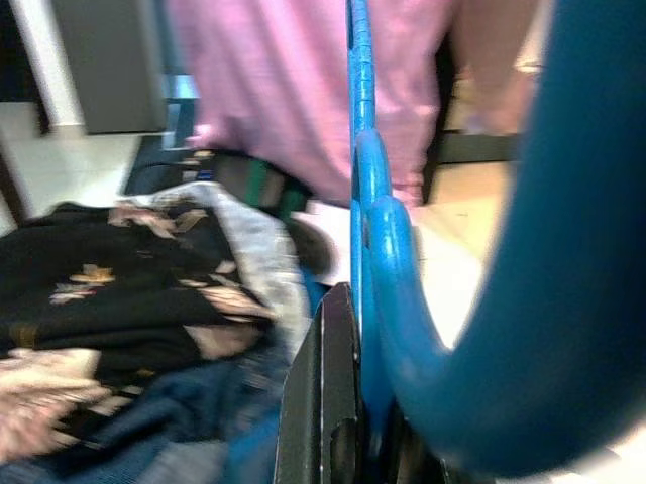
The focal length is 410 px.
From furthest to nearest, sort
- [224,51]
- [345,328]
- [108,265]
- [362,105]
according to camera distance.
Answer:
1. [224,51]
2. [108,265]
3. [362,105]
4. [345,328]

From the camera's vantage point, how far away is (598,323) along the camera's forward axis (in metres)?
0.045

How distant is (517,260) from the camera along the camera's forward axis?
0.048 metres

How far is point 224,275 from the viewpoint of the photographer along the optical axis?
31.5cm

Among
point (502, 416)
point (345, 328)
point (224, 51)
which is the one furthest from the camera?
point (224, 51)

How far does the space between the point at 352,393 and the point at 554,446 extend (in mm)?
29

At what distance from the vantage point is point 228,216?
14.66 inches

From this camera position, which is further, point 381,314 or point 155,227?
point 155,227

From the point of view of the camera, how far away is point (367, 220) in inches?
2.93

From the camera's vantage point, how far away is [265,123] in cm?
42.9

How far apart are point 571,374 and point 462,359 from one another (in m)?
0.012

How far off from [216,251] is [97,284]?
0.092m

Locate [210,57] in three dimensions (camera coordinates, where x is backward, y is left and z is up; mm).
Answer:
(-419, 116, 182)

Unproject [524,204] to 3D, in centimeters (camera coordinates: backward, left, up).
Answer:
(-4.7, -2.3, 0.4)

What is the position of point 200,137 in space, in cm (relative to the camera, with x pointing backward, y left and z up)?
(-49.6, 14.9, 11.9)

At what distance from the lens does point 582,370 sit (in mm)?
46

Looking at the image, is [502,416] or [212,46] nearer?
[502,416]

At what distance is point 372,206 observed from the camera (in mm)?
75

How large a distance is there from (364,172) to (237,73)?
363 millimetres

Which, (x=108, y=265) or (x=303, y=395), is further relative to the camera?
(x=108, y=265)

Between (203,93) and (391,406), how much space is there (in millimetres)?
458

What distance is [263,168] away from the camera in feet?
1.524

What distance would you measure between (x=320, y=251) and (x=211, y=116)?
211 mm
